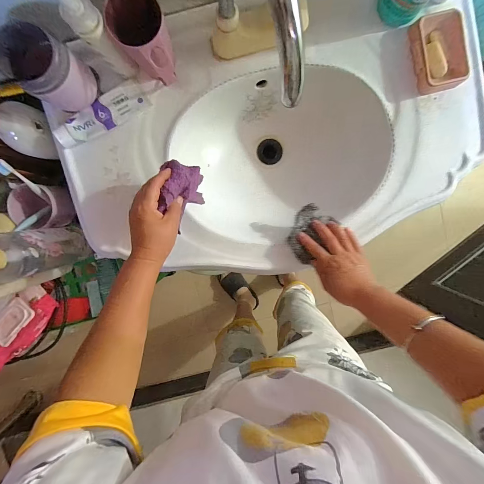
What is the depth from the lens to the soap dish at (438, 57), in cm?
45.2
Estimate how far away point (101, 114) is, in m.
0.440
